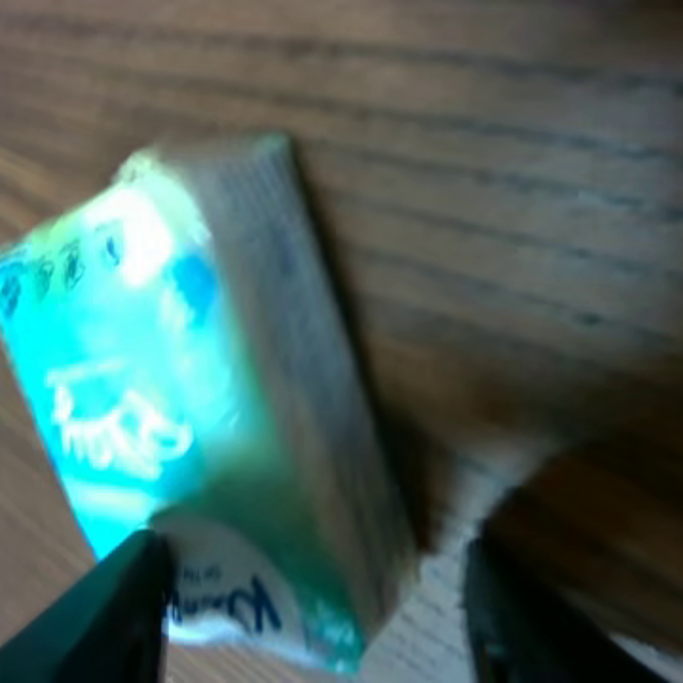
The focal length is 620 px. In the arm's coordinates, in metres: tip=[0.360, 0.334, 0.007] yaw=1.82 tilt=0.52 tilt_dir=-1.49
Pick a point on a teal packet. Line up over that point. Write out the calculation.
Teal packet: pixel (160, 304)
Spot straight below the gripper: (329, 564)
Offset right in the image ≈ -0.016 m
Offset up in the image ≈ 0.044 m
Image right, in the arm's axes = (cos(yaw), sin(yaw)) = (cos(1.82), sin(1.82)) = (-0.247, 0.969)
Image up, in the arm's axes = (-sin(yaw), cos(yaw)) = (-0.969, -0.247)
Move = offset right × image right + offset up × image up = -0.016 × (-0.247, 0.969) + 0.044 × (-0.969, -0.247) = (-0.039, -0.026) m
Goal = tip + move = (0.360, 0.334) + (-0.039, -0.026) = (0.321, 0.308) m
Distance to move = √((-0.039)² + (-0.026)²) = 0.047 m
Lined up to begin with (within 0.02 m)? 0.047 ≥ 0.02, so no
